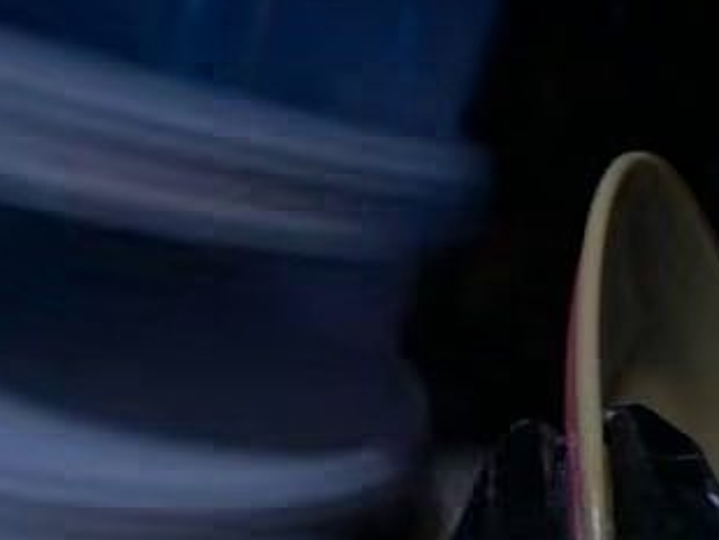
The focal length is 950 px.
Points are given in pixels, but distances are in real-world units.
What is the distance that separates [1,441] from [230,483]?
0.220 feet

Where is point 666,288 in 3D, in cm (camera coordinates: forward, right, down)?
(19.0, 6.4, 0.4)

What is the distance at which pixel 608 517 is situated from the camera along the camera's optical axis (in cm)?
7.8

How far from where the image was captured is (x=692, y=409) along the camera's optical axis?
20.0 cm

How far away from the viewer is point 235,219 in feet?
0.884

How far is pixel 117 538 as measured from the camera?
290mm

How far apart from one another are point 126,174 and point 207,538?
117 millimetres

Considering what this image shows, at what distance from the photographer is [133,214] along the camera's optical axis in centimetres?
26.2

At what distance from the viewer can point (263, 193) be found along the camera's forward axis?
27.3cm

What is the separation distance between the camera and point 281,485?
0.314m

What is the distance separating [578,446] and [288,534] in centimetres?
24.5

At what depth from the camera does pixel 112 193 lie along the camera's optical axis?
0.259m

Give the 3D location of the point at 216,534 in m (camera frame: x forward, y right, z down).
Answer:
(0.301, -0.044, 0.083)

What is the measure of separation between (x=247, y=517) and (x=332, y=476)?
34 millimetres

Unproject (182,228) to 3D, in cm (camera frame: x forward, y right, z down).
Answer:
(26.5, -4.7, -1.1)

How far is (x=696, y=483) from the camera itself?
8.0 cm
